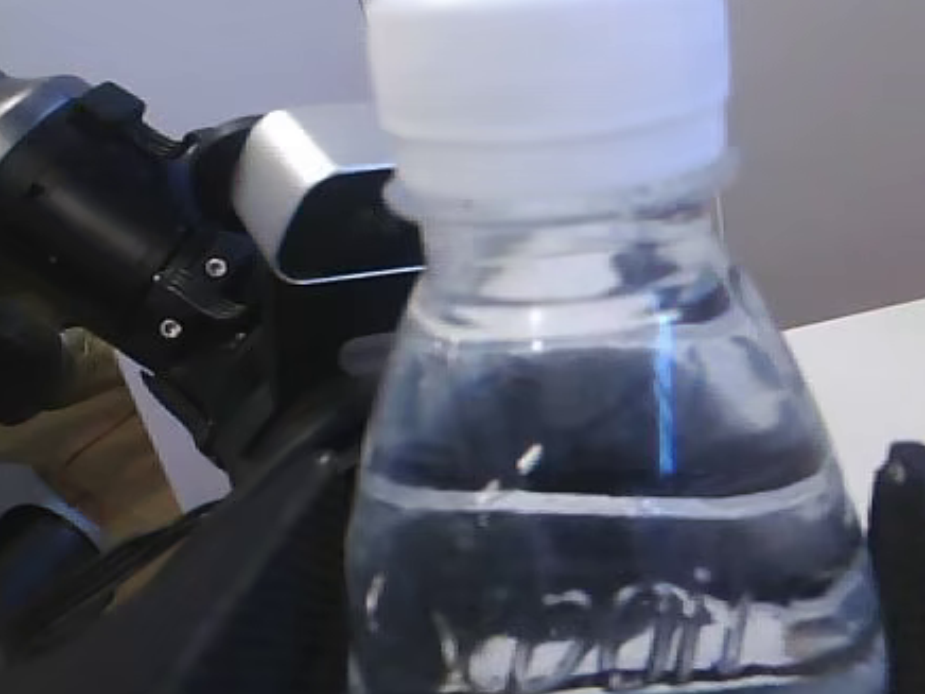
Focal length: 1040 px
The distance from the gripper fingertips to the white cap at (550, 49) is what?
2in
